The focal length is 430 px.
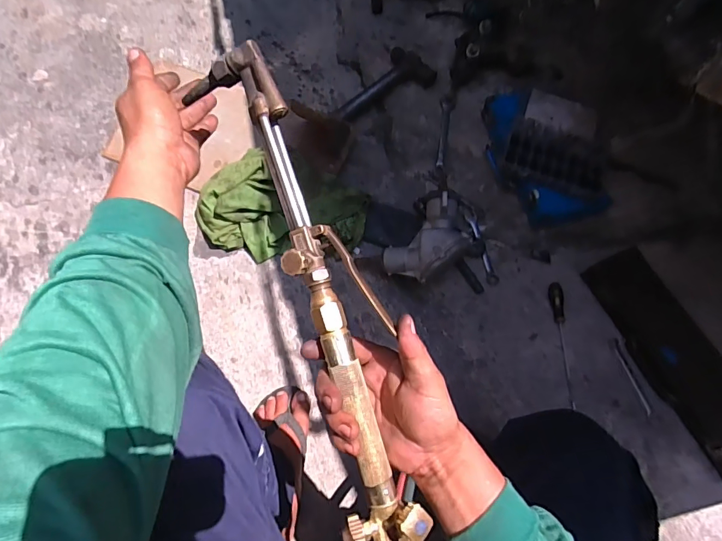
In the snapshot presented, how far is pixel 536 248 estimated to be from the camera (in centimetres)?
92.4

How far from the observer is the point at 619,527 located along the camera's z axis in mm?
471

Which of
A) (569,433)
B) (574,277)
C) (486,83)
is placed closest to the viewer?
(569,433)

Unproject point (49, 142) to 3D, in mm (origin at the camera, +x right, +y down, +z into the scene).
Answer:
(-722, -299, 1008)

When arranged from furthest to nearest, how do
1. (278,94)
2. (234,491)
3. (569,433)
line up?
(569,433) > (278,94) > (234,491)

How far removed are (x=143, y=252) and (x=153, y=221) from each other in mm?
42

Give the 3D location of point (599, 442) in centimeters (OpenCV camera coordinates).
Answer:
(28.2, 20.3, 51.2)

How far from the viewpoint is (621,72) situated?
3.327 ft

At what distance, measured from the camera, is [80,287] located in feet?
0.891

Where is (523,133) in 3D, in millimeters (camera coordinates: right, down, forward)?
(345, -292, 922)

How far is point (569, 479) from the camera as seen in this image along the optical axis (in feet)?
1.640

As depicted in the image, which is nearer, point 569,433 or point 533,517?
point 533,517

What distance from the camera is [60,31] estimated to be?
45.81 inches

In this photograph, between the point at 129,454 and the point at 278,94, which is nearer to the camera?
the point at 129,454

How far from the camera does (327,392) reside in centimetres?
36.0

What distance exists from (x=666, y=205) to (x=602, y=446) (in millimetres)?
728

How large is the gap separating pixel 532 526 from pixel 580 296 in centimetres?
63.6

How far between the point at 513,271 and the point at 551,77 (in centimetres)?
59.6

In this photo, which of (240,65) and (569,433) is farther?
(569,433)

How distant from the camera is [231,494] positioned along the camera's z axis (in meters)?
0.336

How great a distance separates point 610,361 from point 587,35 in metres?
0.822

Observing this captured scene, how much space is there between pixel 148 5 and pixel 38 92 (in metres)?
0.394

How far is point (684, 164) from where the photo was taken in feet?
2.937
